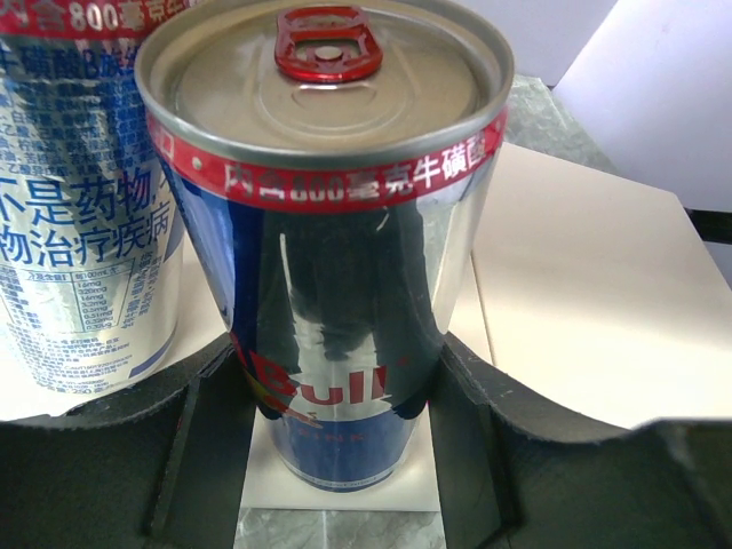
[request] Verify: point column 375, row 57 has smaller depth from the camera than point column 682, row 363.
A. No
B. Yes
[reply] B
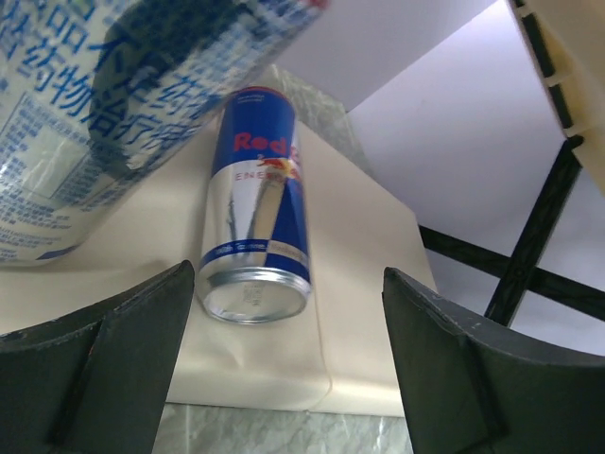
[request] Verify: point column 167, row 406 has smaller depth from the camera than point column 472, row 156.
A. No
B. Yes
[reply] B
